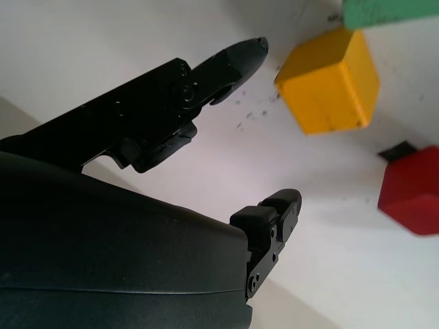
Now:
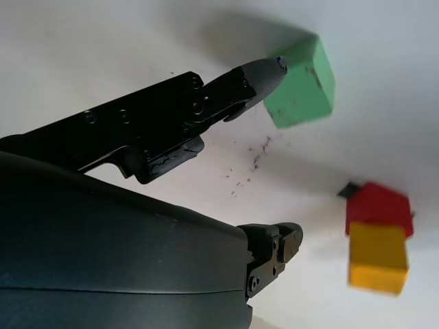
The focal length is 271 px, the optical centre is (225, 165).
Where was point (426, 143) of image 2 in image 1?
out of view
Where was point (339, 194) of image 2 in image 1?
[380, 154]
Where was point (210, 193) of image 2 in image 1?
[211, 121]
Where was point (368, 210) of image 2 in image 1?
[424, 184]
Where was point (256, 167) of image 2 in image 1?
[279, 97]
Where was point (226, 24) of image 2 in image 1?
out of view
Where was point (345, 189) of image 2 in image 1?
[392, 149]
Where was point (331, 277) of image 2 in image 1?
[329, 240]
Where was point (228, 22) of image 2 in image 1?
out of view
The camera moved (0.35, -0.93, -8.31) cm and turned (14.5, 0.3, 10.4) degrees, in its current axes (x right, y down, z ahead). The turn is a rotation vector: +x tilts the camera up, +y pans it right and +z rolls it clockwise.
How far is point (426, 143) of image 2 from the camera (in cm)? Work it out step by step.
Match in image 1: out of view, so can't triangulate
Depth by eye ≈ 24.1 cm
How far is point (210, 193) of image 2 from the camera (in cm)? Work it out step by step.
Match in image 1: (211, 121)
Lens distortion: small
Corrected for the turn = (211, 121) rotated by (-14.5, -0.3, -10.4) degrees = (208, 193)
Shift in x = 208 - 210 = -2 px, too small to triangulate
Depth by eye ≈ 40.6 cm
